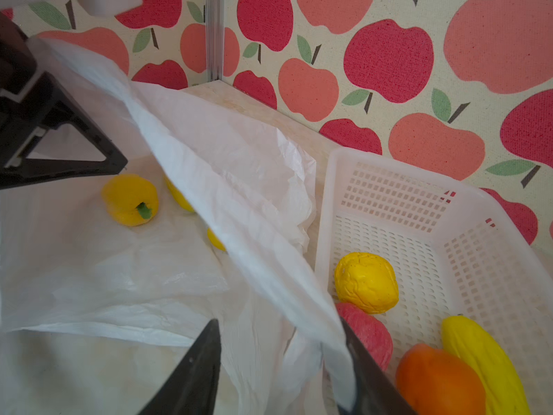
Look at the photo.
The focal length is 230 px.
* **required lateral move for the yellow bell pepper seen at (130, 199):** left
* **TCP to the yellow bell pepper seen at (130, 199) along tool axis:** 20.5 centimetres
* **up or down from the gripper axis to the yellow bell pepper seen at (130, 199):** down
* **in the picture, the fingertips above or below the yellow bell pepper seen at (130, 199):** below
